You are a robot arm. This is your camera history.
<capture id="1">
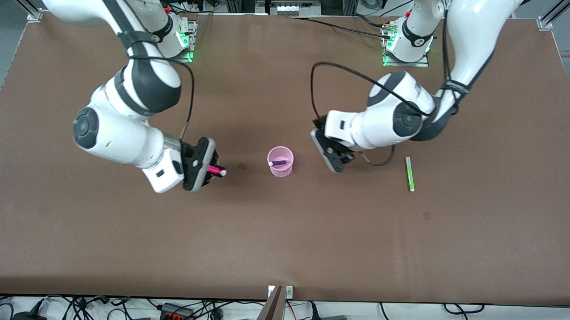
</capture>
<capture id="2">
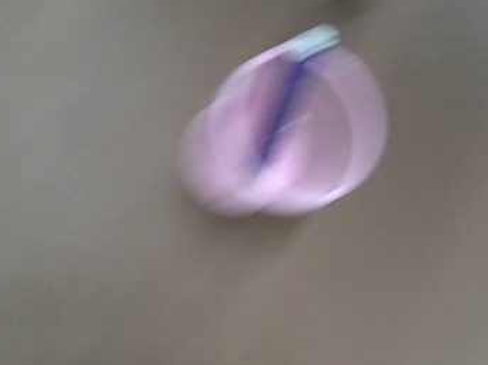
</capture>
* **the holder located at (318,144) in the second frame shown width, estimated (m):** 0.117
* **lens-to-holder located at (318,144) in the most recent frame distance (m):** 0.404
